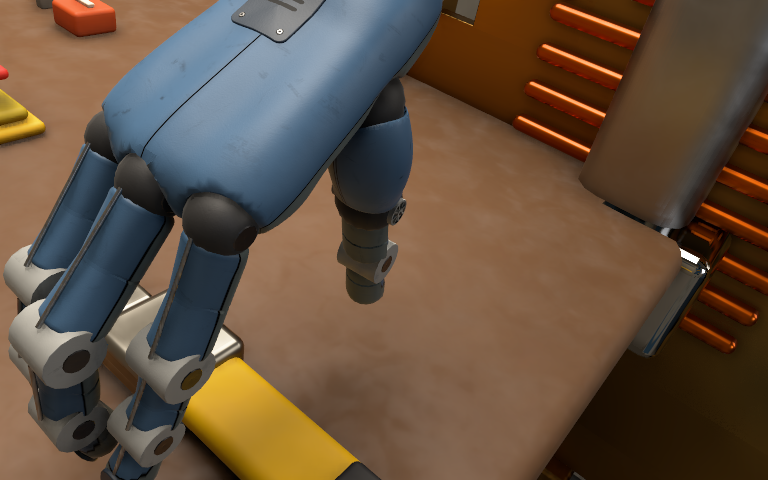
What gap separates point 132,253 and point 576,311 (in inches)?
16.28

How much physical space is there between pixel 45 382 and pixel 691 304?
656 millimetres

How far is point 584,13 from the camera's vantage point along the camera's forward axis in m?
0.719

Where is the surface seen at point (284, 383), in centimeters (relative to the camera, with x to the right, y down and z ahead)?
(-7.0, 10.1, 42.9)

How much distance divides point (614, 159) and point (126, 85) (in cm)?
57.5

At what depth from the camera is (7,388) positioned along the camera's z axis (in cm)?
38.7

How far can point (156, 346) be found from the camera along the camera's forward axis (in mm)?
252

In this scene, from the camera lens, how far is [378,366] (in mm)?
457

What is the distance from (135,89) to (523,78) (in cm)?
64.5

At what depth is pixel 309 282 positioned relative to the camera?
517 mm

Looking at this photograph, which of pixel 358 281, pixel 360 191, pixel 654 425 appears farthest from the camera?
pixel 654 425

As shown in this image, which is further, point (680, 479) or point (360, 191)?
point (680, 479)

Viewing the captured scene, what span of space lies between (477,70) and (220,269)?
0.687 m

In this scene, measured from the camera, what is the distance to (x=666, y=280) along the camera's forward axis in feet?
2.061

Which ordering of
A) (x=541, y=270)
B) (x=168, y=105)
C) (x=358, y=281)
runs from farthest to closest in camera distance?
1. (x=541, y=270)
2. (x=358, y=281)
3. (x=168, y=105)

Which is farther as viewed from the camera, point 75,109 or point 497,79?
point 497,79

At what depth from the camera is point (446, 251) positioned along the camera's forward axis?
0.586 meters

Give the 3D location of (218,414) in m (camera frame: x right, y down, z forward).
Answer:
(-0.101, 0.106, 0.371)

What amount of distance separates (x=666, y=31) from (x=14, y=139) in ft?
2.156

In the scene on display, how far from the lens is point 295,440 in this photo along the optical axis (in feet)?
1.202

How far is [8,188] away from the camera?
0.543m

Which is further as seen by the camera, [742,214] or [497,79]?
[497,79]

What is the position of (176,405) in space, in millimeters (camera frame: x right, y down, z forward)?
(-92, 73, 270)
